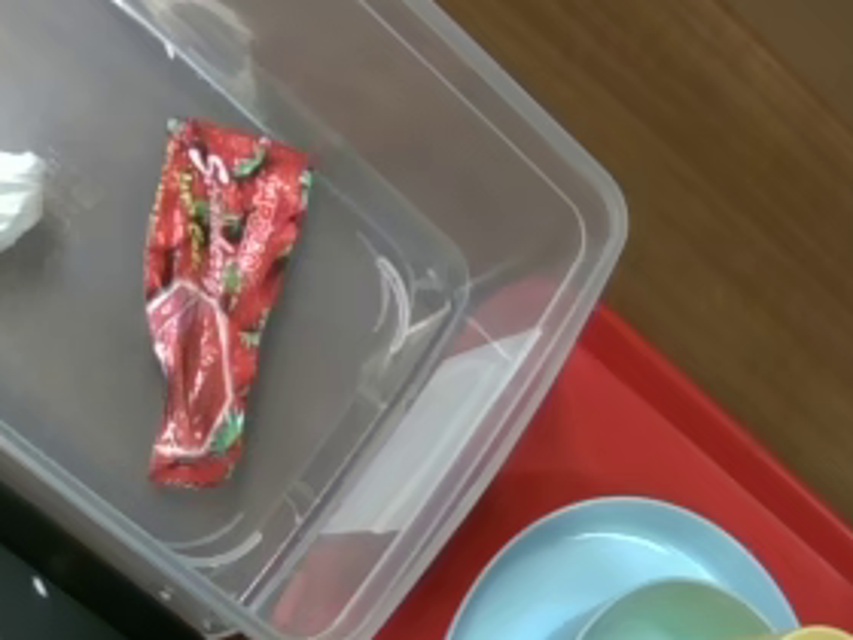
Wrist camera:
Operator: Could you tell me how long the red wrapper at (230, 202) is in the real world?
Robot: 133 millimetres
